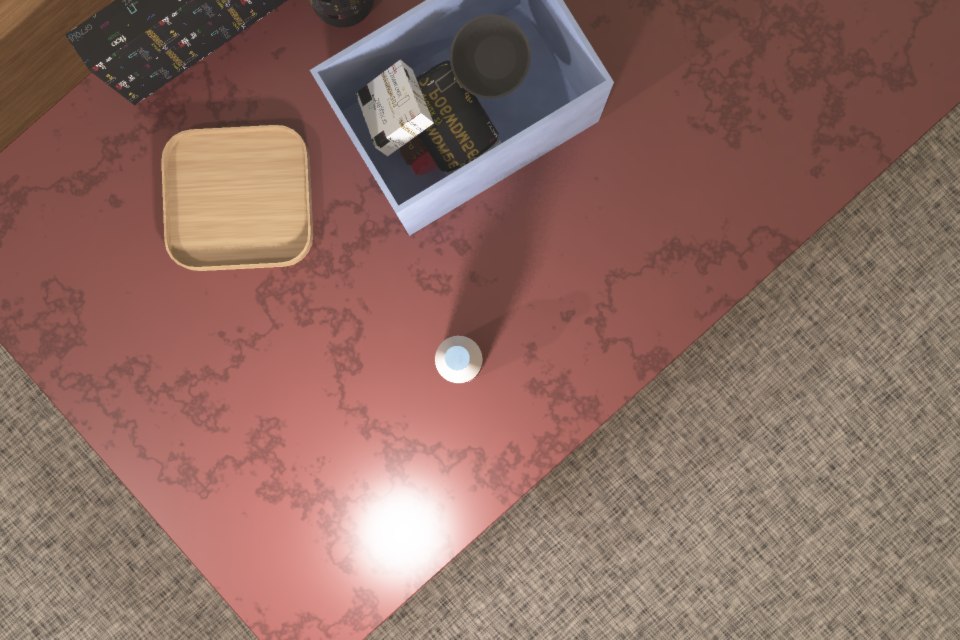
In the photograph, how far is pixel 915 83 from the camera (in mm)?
1684

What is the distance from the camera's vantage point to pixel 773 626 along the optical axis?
243.6cm

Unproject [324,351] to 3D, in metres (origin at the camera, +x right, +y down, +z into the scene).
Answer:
(-0.210, 0.043, 1.675)

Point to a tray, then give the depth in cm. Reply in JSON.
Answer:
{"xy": [237, 198], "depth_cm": 168.5}

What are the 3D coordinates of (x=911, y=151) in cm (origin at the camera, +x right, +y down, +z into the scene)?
(86.2, -33.7, 248.1)

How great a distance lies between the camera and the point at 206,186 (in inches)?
66.38

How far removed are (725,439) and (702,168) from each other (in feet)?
2.986

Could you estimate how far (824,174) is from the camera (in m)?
1.679

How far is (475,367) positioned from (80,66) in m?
0.949

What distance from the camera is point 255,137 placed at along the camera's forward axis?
168.9 cm

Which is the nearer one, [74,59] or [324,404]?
[324,404]

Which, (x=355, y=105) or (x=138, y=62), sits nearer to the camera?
(x=138, y=62)

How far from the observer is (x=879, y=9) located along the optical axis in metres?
1.690

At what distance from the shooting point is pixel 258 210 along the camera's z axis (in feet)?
5.523

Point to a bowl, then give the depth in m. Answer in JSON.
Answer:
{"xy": [490, 56], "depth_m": 1.548}

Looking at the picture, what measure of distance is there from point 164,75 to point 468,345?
0.563 meters

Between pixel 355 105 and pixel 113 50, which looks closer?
pixel 113 50

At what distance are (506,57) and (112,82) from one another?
1.649 ft

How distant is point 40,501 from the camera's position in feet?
8.094
